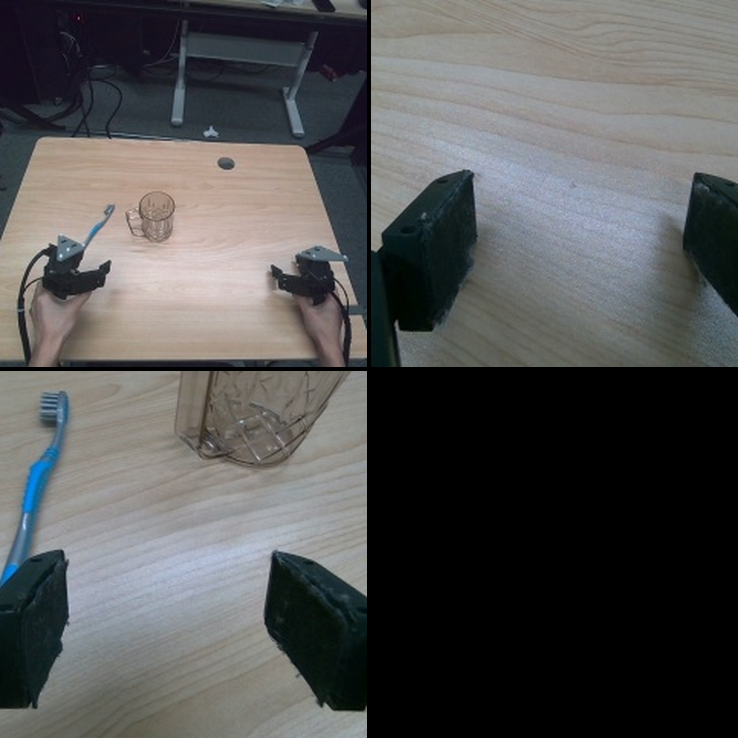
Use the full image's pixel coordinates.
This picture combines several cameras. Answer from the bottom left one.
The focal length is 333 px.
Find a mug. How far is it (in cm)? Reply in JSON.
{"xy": [251, 417], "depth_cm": 18.4}
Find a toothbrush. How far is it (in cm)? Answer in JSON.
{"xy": [34, 492], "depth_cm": 17.4}
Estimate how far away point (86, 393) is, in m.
0.24
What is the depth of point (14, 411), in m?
0.22
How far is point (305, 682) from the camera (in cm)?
14.7
